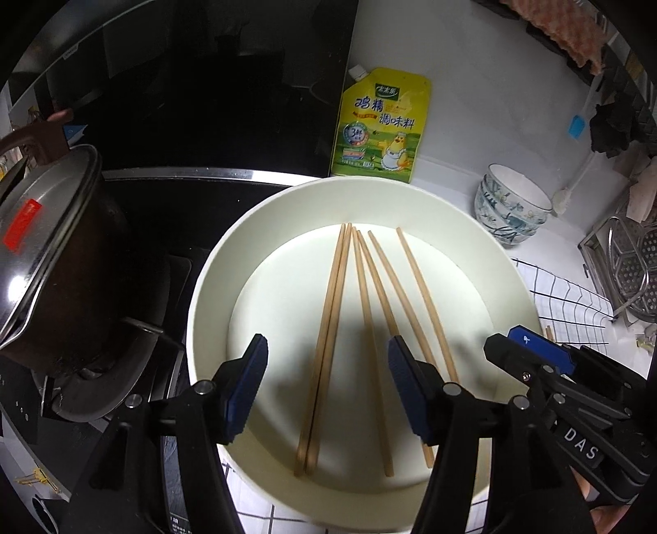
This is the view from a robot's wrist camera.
**Question:** What's the camera depth reading for the surface at <185, 161>?
[1] 31.0cm
[2] 63.6cm
**Answer:** 1

**Question:** Where along the depth axis is the surface at <528, 195>, counting from the camera?
[1] 29.1cm
[2] 9.8cm
[3] 20.2cm
[4] 14.1cm
**Answer:** 1

**Question:** distance camera the surface at <367, 301>
[1] 15.3cm
[2] 46.7cm
[3] 22.2cm
[4] 32.2cm
**Answer:** 3

**Question:** I need the actual distance from the surface at <528, 195> to the surface at <304, 338>, not the on-screen one.
[1] 39.2cm
[2] 18.2cm
**Answer:** 1

**Question:** How far into the scene is the surface at <210, 146>, counting from the camera?
[1] 29.2cm
[2] 20.1cm
**Answer:** 1

**Question:** Which of the surface at <304, 338> and the surface at <485, 149> is at the front, depth-wise?
[1] the surface at <304, 338>
[2] the surface at <485, 149>
**Answer:** 1

**Question:** Is the camera more than 20cm away from the surface at <363, 135>?
[1] Yes
[2] No
**Answer:** 1

